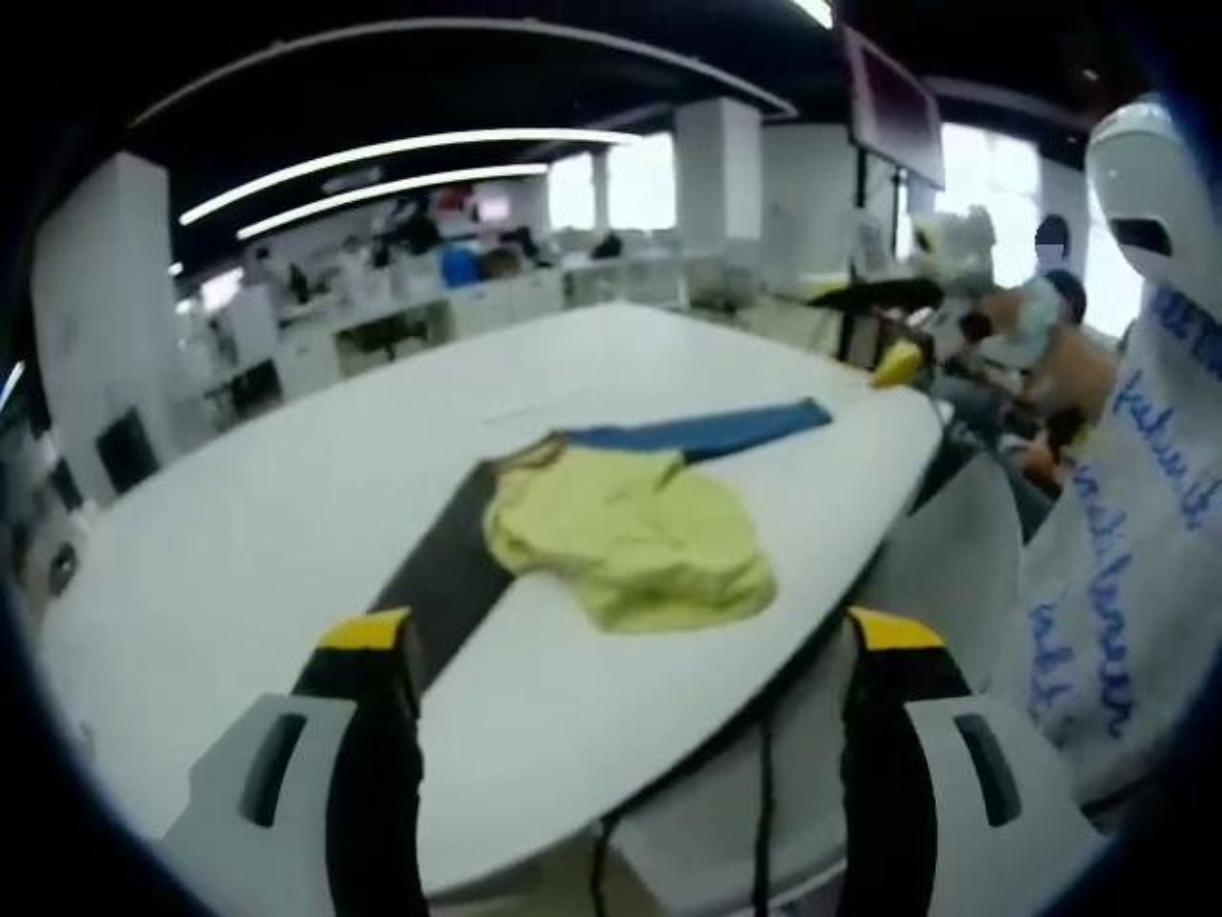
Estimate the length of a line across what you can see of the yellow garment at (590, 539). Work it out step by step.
Real span ≈ 28.7 cm
Edges: (487, 539), (755, 539)
Apparent span = 755 − 487 = 268 px
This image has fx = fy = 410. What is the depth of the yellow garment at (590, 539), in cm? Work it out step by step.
Distance = focal length × real span / apparent span = 410 × 28.7 / 268 = 43.9 cm
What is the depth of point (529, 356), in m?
0.97
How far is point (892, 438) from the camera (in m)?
0.59
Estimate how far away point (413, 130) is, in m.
3.23
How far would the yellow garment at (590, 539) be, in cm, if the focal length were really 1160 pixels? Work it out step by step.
Distance = focal length × real span / apparent span = 1160 × 28.7 / 268 = 124.2 cm
